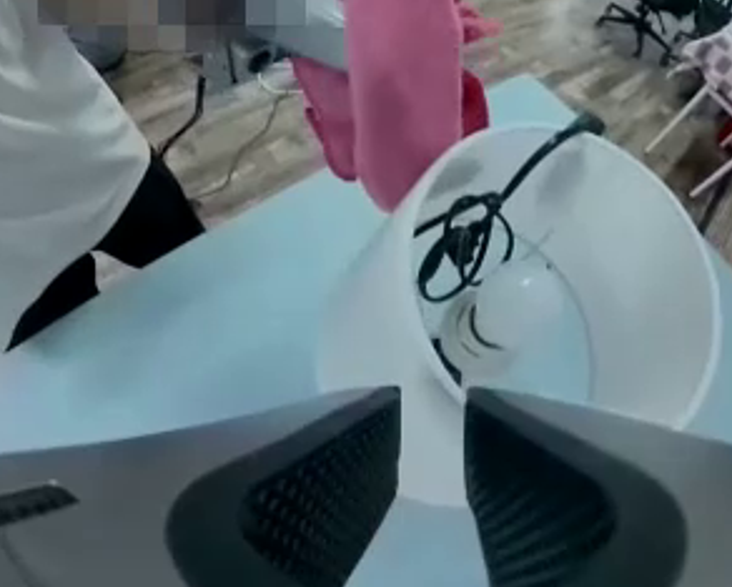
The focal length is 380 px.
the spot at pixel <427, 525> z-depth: 43.1 centimeters
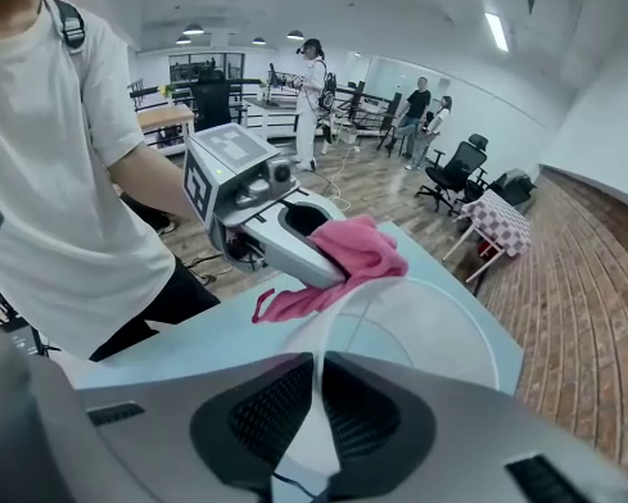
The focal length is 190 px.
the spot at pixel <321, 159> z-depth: 283.6 centimeters
